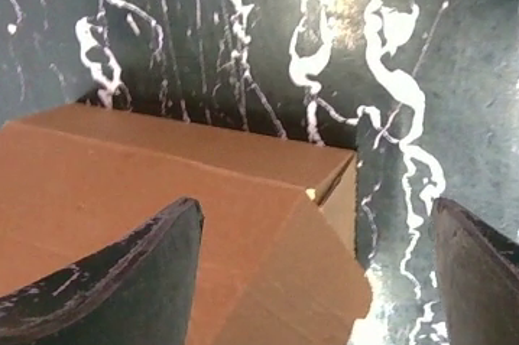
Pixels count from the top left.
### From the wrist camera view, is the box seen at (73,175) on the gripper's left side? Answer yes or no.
Yes.

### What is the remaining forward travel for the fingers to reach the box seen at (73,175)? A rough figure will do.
0.07 m or so.

